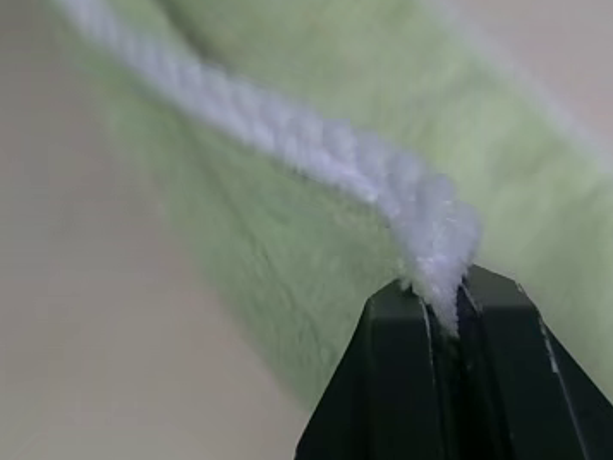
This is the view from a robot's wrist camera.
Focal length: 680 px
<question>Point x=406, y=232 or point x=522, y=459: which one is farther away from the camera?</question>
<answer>Point x=406, y=232.</answer>
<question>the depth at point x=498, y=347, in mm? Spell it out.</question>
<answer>Sixty-eight millimetres.</answer>
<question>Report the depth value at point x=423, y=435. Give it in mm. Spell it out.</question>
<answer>Sixty millimetres.</answer>
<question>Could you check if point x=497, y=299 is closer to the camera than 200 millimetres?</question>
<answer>Yes.</answer>
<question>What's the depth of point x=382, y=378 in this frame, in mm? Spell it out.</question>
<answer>Sixty-six millimetres.</answer>
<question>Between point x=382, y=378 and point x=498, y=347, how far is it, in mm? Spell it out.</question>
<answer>Thirteen millimetres.</answer>
